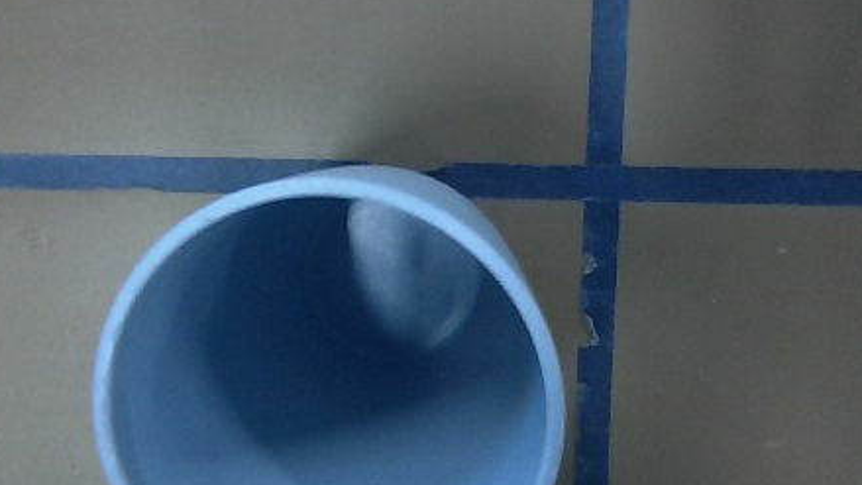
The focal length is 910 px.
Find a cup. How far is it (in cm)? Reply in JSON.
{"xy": [330, 364], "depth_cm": 24.7}
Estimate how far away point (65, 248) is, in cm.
25.8
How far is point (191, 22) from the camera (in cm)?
24.8
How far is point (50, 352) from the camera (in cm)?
26.3
